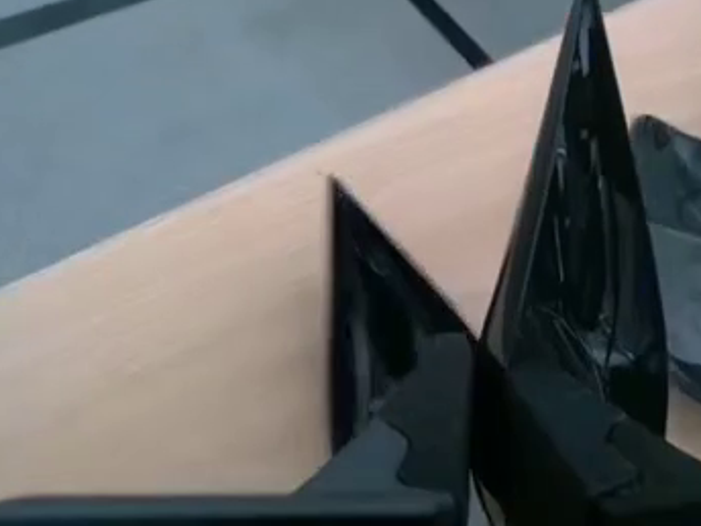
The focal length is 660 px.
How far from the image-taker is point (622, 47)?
0.803 ft

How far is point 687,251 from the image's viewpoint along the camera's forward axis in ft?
0.586

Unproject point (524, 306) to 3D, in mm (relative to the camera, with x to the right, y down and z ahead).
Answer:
(28, 7, 104)

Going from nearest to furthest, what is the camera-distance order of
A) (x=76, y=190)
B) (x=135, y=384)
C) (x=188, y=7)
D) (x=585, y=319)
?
(x=585, y=319) → (x=135, y=384) → (x=76, y=190) → (x=188, y=7)

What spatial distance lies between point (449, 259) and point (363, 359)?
0.166 feet

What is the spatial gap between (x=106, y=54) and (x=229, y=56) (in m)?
0.242

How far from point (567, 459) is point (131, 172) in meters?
1.315

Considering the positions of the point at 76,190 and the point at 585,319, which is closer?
the point at 585,319

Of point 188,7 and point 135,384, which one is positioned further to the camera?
point 188,7

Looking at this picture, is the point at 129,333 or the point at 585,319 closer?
the point at 585,319

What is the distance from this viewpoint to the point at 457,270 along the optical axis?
0.186 m

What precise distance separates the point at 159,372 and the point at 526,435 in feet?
0.346

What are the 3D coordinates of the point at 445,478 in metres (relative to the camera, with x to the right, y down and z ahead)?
(0.009, 0.020, 0.062)

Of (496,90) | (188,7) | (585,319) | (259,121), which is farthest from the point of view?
(188,7)

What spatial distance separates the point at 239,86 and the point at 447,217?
130.8 cm

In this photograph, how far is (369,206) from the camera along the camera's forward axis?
0.627 ft

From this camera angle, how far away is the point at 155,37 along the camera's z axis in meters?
1.441

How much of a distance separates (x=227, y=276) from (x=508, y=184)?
9.1cm

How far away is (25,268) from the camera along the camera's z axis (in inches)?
46.38

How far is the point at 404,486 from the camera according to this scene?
61 millimetres

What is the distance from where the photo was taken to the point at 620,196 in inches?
4.52

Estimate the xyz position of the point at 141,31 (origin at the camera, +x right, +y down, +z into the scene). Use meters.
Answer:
(-0.437, -0.490, 1.440)

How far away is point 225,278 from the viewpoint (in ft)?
0.569
